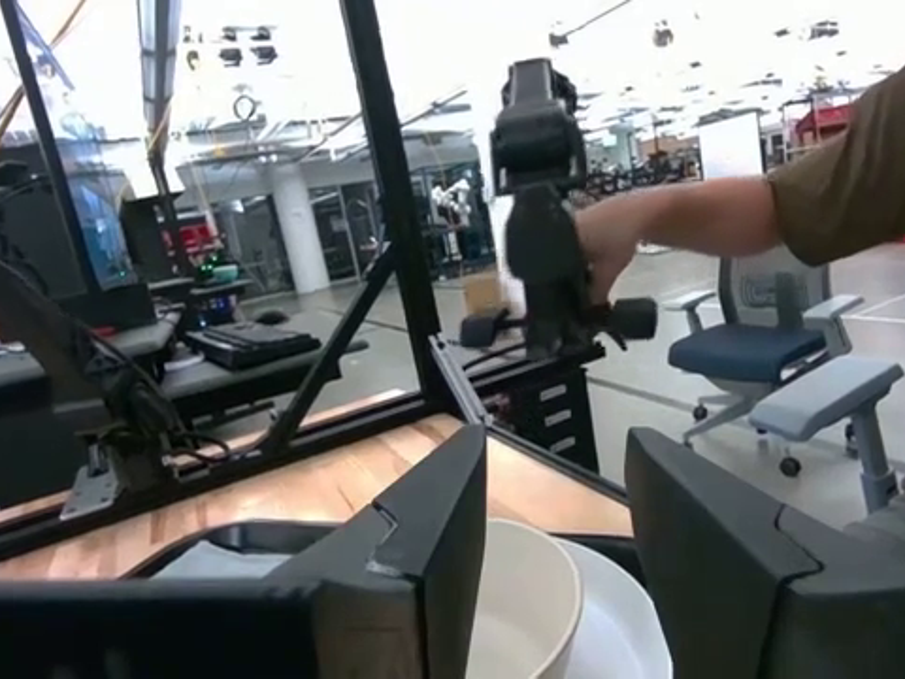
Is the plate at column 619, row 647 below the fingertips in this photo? Yes.
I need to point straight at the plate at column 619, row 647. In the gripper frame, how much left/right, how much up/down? Go 57 mm to the right and 226 mm down.
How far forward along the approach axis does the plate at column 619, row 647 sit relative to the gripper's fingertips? 171 mm forward.
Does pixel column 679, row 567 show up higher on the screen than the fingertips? No.
